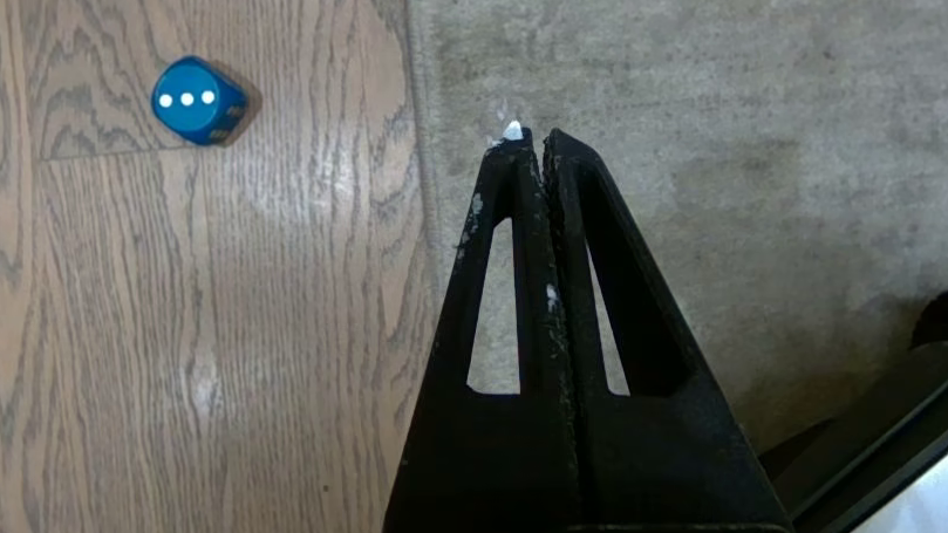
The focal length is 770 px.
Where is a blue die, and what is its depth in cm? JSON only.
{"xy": [199, 104], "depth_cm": 51.7}
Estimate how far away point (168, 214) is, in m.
0.572
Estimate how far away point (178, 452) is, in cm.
57.3
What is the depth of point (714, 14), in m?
0.559
